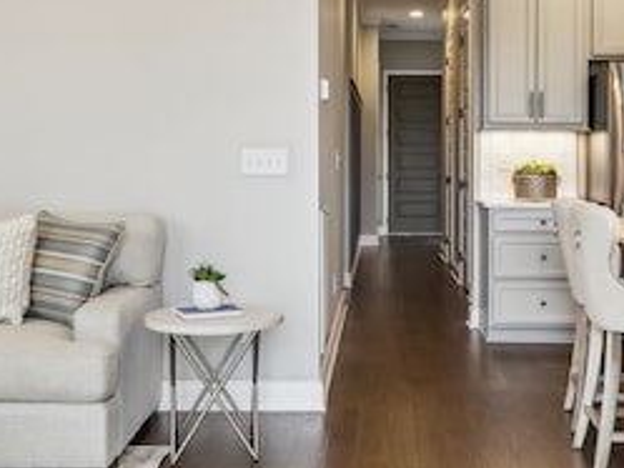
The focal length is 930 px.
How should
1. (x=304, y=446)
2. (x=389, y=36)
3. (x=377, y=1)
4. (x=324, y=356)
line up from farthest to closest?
1. (x=389, y=36)
2. (x=377, y=1)
3. (x=324, y=356)
4. (x=304, y=446)

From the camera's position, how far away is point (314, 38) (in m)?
4.03

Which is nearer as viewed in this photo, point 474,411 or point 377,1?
point 474,411

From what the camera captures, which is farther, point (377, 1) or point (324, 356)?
point (377, 1)

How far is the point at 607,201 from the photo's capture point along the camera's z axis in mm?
5304

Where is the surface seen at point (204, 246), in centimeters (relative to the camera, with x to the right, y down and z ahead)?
(-47, 5, 416)

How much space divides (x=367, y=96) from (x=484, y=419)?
7.95 meters

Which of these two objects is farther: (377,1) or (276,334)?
(377,1)

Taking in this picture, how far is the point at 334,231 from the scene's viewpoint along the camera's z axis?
531 cm

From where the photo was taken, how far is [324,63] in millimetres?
4391

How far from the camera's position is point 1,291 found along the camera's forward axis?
3.62 meters

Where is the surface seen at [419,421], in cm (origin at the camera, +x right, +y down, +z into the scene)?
(47, 80, 400)

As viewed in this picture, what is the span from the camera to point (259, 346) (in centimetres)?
397

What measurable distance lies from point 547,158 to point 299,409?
2.82 meters

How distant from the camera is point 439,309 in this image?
678 centimetres

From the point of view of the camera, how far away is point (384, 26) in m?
12.3

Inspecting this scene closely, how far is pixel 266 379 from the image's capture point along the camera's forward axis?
4.20m

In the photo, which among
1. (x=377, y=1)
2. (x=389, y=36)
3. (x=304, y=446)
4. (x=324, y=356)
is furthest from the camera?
(x=389, y=36)

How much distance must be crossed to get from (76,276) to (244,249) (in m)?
0.78

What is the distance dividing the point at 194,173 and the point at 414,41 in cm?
920

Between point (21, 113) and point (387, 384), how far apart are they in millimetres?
2145

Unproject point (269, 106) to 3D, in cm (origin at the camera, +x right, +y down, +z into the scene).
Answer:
(-18, -57, 408)

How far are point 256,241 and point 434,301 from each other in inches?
127
